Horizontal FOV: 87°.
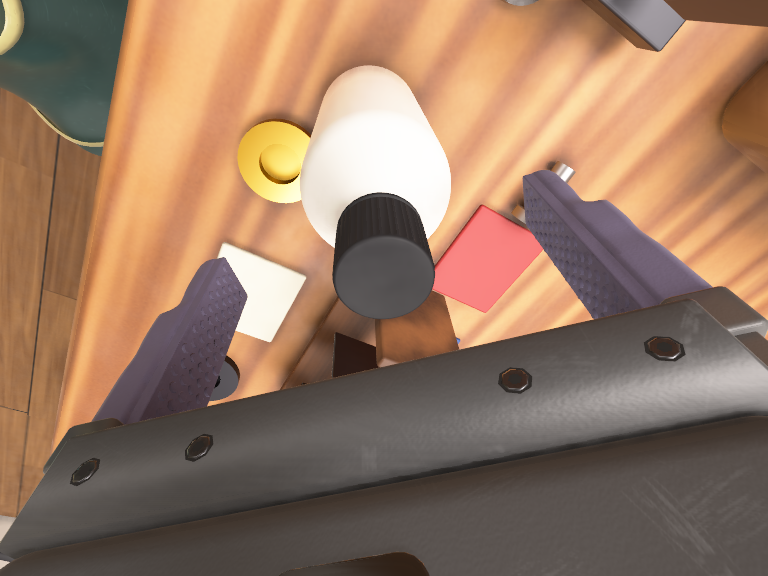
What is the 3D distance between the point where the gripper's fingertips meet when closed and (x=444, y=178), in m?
0.044

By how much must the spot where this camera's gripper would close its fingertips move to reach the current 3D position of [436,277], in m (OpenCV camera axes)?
(0.051, 0.008, 0.213)

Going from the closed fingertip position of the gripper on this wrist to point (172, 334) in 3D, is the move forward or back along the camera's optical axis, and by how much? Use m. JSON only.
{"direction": "back", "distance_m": 0.034}

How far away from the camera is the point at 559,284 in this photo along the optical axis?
1.256ft

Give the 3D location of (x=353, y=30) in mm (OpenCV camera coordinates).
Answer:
(-19, -162, 255)

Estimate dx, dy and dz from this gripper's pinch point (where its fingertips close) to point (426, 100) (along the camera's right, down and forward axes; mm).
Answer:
(33, -112, 130)

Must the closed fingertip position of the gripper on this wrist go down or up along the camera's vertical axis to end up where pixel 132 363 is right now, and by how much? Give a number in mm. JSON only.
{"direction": "down", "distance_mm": 39}

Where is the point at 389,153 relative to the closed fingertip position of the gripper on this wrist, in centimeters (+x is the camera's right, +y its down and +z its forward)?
(0.6, -3.3, 0.0)

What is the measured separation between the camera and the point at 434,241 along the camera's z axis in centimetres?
34.8

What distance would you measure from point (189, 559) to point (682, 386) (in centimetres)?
6.5

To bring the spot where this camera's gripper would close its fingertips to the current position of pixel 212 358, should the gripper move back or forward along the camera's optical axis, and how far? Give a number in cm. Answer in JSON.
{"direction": "back", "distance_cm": 2.3}

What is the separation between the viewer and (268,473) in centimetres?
5.8

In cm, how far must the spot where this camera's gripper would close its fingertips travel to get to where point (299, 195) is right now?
17.7

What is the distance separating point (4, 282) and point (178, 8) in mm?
1624

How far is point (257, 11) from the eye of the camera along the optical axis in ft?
0.809

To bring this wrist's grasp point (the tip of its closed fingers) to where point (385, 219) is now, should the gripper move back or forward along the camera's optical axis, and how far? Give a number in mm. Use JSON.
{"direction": "back", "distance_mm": 27}

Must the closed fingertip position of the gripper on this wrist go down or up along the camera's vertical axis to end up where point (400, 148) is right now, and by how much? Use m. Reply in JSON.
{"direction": "up", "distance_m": 0.035}

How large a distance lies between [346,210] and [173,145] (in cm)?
21.6

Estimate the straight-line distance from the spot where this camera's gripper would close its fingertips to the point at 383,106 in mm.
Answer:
60

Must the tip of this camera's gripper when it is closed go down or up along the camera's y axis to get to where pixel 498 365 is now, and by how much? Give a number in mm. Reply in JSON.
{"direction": "down", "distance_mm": 30}
